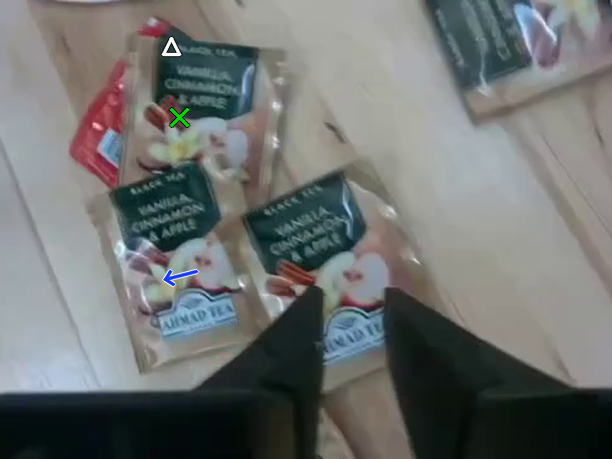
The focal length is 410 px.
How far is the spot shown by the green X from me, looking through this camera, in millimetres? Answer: 176 millimetres
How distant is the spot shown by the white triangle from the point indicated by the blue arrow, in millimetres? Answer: 99 millimetres
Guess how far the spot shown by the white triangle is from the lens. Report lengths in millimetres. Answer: 177 millimetres
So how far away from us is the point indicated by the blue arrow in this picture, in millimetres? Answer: 173 millimetres
